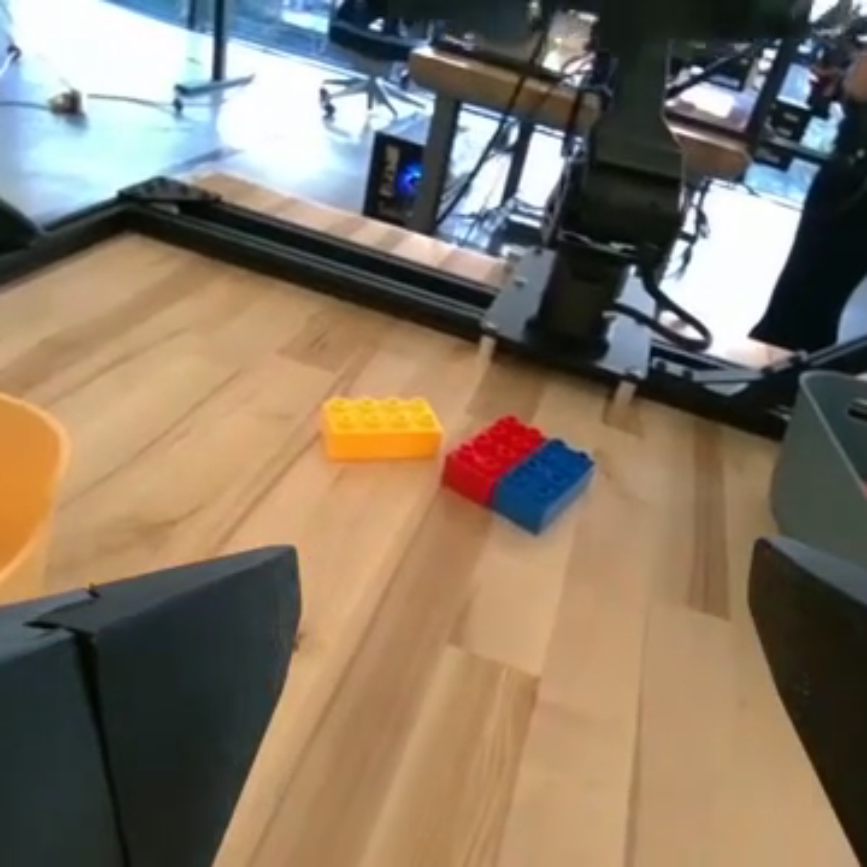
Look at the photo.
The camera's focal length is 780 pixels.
If this photo were mirrored left-to-right, would the yellow studded block at x=379, y=429 appear on the left or right of the blue block at x=545, y=482?
right
If the yellow studded block at x=379, y=429 is to end up where the blue block at x=545, y=482 is now, must it go left or right in the camera view?
right
